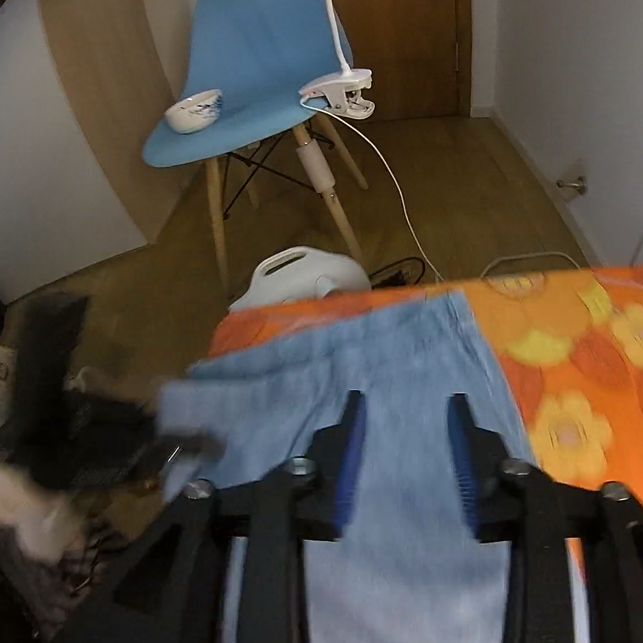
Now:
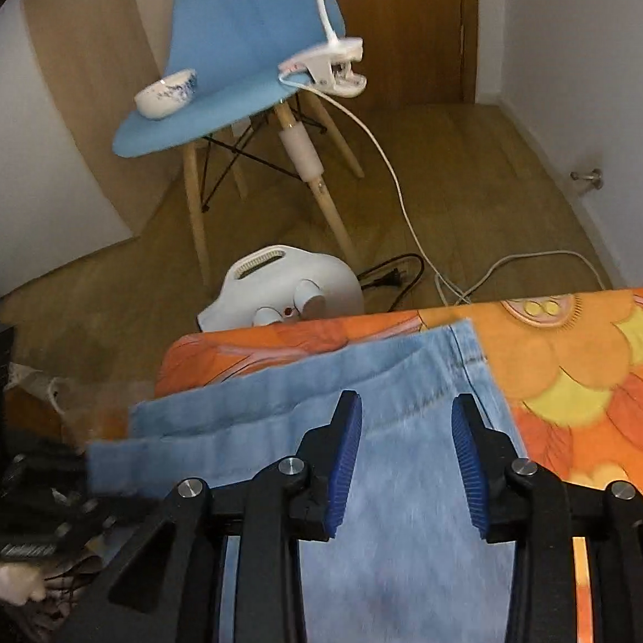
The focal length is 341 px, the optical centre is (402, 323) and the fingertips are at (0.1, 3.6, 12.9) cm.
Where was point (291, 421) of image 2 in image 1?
[331, 364]
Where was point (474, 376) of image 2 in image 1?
[466, 330]
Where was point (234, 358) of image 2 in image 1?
[282, 323]
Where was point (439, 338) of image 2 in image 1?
[440, 302]
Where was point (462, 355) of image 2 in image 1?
[457, 314]
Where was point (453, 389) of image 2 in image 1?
[451, 336]
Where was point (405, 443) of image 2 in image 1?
[416, 373]
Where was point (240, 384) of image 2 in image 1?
[289, 341]
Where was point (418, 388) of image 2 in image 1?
[425, 337]
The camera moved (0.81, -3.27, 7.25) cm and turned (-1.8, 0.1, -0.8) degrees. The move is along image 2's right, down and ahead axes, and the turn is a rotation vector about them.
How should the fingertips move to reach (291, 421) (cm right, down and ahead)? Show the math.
Same point in image 1: (331, 364)
Lens distortion: too large to triangulate
Depth by eye ≈ 17.5 cm
Right of the camera ≈ -6.1 cm
Down from the camera ≈ 5.4 cm
From the fingertips = (right, down, depth) - fingertips = (-6.1, 5.4, 17.5) - (0.1, 3.6, 12.9) = (-6.2, 1.8, 4.6) cm
Would closing now pinch that exact spot? no
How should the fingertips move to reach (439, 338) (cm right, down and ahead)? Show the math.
Same point in image 1: (440, 302)
Lens distortion: small
With the camera's turn undone = (440, 302) rotated by (1.8, -0.1, 0.8) degrees = (440, 292)
Shift in y = 292 - 338 = -46 px
Pixels from centre = 292 - 323 = -31 px
Depth = (focal length × move down - pixels from centre × move ahead) / shift = (341 × (-3.27) - (-31) × 7.25) / (-46) = (-1115.07 - (-224.75)) / (-46) = -890.32 / (-46) = 19.4 cm
Right of the camera = (x - centre x) × depth / focal length = (439 - 402) × 19.4 / 341 = 2.1 cm
Down from the camera = (y - centre y) × depth / focal length = (338 - 323) × 19.4 / 341 = 0.9 cm
From the fingertips = (right, down, depth) - fingertips = (2.1, 0.9, 19.4) - (0.1, 3.6, 12.9) = (2.0, -2.7, 6.5) cm
Would closing now pinch that exact spot? no
